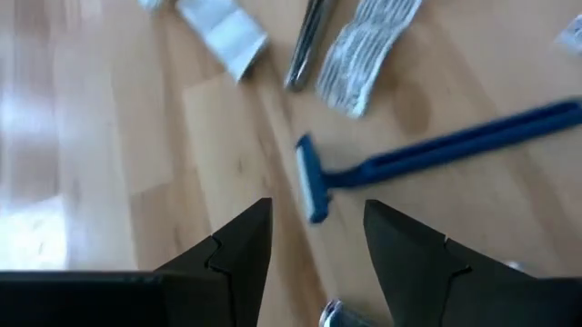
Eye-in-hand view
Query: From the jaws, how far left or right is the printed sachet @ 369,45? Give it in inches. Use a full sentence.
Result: Laterally, the printed sachet @ 369,45 lies away from the gripper tips by 1.0 inches to the right.
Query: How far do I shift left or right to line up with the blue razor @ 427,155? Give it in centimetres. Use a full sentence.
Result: I need to move sideways to line up with the blue razor @ 427,155, and the move is 4.5 centimetres to the right.
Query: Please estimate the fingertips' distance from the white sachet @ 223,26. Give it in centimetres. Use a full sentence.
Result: The white sachet @ 223,26 lies roughly 12.8 centimetres from the fingertips.
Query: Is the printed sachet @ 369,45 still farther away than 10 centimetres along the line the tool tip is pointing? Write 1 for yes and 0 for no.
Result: 0
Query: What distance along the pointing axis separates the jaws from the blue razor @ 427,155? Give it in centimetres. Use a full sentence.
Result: Depth-wise, along the approach, the blue razor @ 427,155 lies in front of the fingers by 1.7 centimetres.
